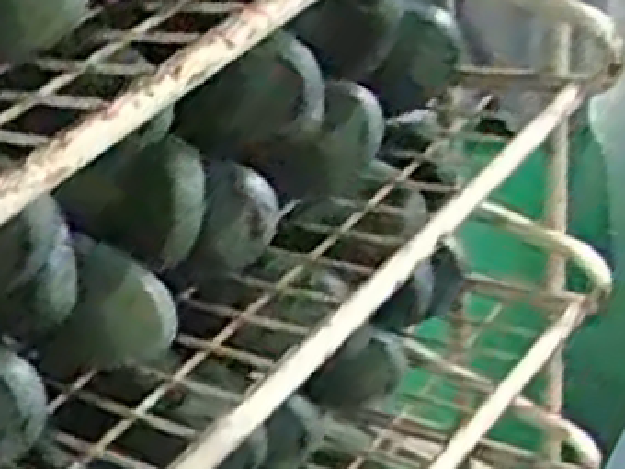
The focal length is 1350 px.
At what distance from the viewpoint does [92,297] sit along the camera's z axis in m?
0.743

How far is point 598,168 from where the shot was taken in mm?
2070

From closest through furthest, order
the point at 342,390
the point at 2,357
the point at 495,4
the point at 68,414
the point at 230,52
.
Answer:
the point at 230,52, the point at 2,357, the point at 68,414, the point at 495,4, the point at 342,390

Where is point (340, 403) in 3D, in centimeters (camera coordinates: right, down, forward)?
(2.3, 13.2, 106.0)

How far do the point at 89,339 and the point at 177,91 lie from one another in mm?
227

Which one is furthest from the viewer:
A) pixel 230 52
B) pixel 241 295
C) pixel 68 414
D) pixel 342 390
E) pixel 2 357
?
pixel 342 390

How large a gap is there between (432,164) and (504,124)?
7.6 cm

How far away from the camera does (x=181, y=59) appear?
57.6 cm

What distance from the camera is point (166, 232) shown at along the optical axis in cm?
77.7

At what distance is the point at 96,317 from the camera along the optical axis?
0.749 m

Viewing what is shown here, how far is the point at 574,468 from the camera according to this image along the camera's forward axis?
3.811ft

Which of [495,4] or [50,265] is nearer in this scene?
[50,265]

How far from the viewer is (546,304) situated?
1.026 m

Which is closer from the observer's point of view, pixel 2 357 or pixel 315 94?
pixel 2 357

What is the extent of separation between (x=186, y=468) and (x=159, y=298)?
0.361 feet

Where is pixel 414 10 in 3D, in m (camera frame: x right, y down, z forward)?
(0.070, -0.154, 0.919)

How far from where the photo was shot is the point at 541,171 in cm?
103.2

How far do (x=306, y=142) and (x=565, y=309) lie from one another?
0.315 meters

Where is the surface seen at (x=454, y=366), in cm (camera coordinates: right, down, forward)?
(11.4, 10.6, 107.3)

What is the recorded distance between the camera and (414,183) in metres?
0.898

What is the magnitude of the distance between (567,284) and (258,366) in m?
0.381

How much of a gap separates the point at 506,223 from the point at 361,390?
0.172 m

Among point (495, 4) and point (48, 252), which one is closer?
point (48, 252)
